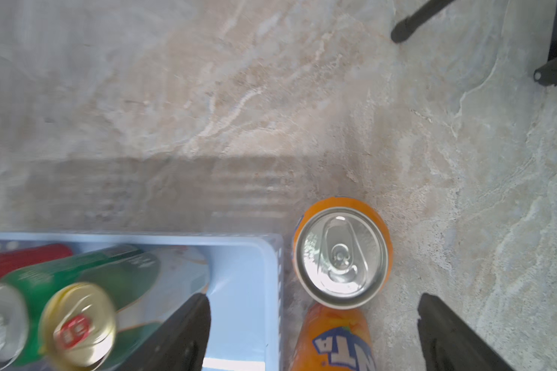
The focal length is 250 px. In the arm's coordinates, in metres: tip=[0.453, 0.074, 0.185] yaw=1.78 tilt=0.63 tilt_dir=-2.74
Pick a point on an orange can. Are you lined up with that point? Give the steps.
Orange can: at (342, 249)
Spot straight below the gripper: (327, 269)
Offset right in the image: about 0.010 m
Offset up in the image: about 0.011 m
Image right, in the arm's axes = (cos(yaw), sin(yaw)) = (cos(1.78), sin(1.78)) = (-0.208, 0.978)
Image up, in the arm's axes = (-sin(yaw), cos(yaw)) = (-0.978, -0.208)
Move = offset right * image right + offset up * image up = 0.010 * (-0.208, 0.978) + 0.011 * (-0.978, -0.208) = (-0.013, 0.007) m
New position = tip + move = (0.453, 0.074) + (-0.013, 0.007) = (0.440, 0.081) m
Distance to move = sqrt((-0.013)^2 + 0.007^2) = 0.015 m
Lined up (within 0.02 m)? 0.015 < 0.02, so yes
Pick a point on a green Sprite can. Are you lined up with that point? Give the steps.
Green Sprite can: at (40, 280)
Spot straight below the gripper: (327, 269)
Offset right in the image: about -0.216 m
Offset up in the image: about -0.019 m
Image right, in the arm's axes = (cos(yaw), sin(yaw)) = (cos(1.78), sin(1.78)) = (-0.208, 0.978)
Image up, in the arm's axes = (-sin(yaw), cos(yaw)) = (-0.978, -0.208)
Move = offset right * image right + offset up * image up = -0.216 * (-0.208, 0.978) + (-0.019) * (-0.978, -0.208) = (0.064, -0.207) m
New position = tip + move = (0.453, 0.074) + (0.064, -0.207) = (0.517, -0.133) m
Distance to move = sqrt(0.064^2 + (-0.207)^2) = 0.217 m
Lined up (within 0.02 m)? 0.217 >= 0.02, so no
